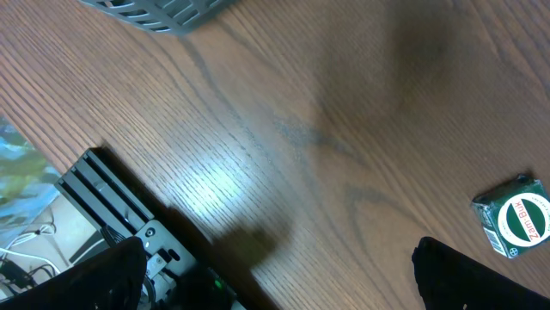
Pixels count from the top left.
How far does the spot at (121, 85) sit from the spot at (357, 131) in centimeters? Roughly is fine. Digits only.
28
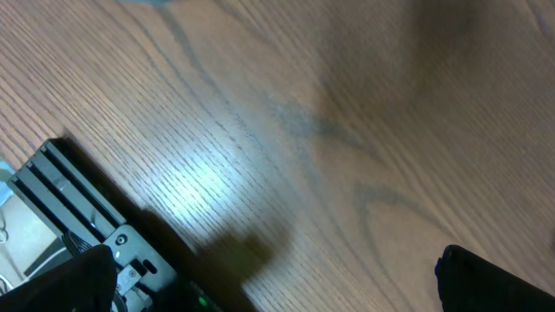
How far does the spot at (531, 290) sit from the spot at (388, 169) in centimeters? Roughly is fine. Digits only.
25
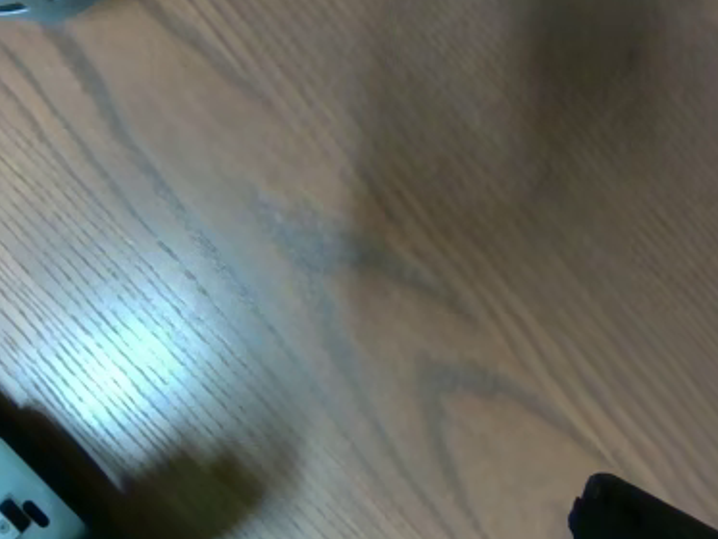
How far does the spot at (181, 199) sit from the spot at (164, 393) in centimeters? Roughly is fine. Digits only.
10
